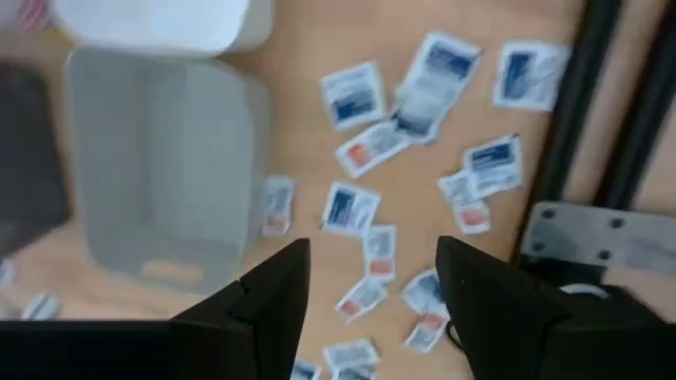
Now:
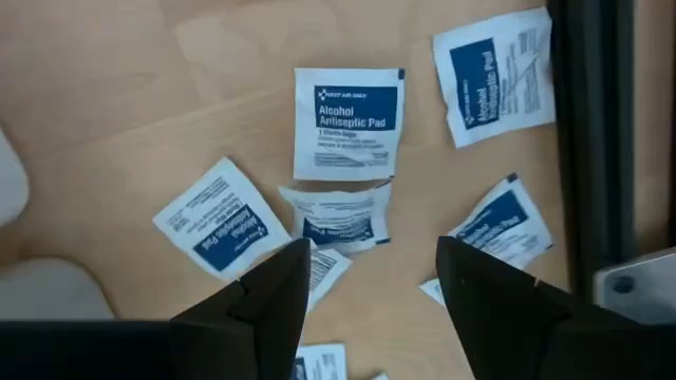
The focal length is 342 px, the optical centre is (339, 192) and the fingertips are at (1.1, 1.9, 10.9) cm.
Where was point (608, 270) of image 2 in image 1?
[544, 202]
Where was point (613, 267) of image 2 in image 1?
[547, 203]
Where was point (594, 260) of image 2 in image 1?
[539, 199]
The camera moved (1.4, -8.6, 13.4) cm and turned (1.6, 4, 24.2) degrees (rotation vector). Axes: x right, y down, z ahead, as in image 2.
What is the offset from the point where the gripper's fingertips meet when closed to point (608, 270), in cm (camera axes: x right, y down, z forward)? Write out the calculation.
In image 1: (544, 202)
Lens distortion: small
With the camera's turn undone = (544, 202) rotated by (-1.6, -4, -24.2) degrees = (502, 134)
Shift in y = 134 − 270 = -136 px
Pixels from centre = 134 − 192 = -58 px
Depth = (focal length × move down − pixels from centre × move ahead) ÷ shift = (342 × (-8.6) − (-58) × 13.4) ÷ (-136) = (-2941.2 − (-777.2)) ÷ (-136) = -2164 ÷ (-136) = 15.9 cm
Right of the camera ≈ 12.7 cm
Down from the camera ≈ 3.7 cm
From the fingertips = (right, down, depth) − fingertips = (12.7, 3.7, 15.9) − (1.1, 1.9, 10.9) = (11.6, 1.8, 5.0) cm
Between the fingers? no
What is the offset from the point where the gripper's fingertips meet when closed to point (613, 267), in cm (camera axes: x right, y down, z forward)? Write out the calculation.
In image 1: (547, 203)
Lens distortion: small
With the camera's turn undone = (547, 203) rotated by (-1.6, -4, -24.2) degrees = (505, 134)
Shift in y = 134 − 267 = -133 px
Pixels from centre = 134 − 192 = -58 px
Depth = (focal length × move down − pixels from centre × move ahead) ÷ shift = (342 × (-8.6) − (-58) × 13.4) ÷ (-133) = (-2941.2 − (-777.2)) ÷ (-133) = -2164 ÷ (-133) = 16.3 cm
Right of the camera = (x − centre x) × depth ÷ focal length = (613 − 339) × 16.3 ÷ 342 = 13.1 cm
Down from the camera = (y − centre y) × depth ÷ focal length = (267 − 192) × 16.3 ÷ 342 = 3.6 cm
From the fingertips = (right, down, depth) − fingertips = (13.1, 3.6, 16.3) − (1.1, 1.9, 10.9) = (12.0, 1.7, 5.4) cm
Between the fingers? no
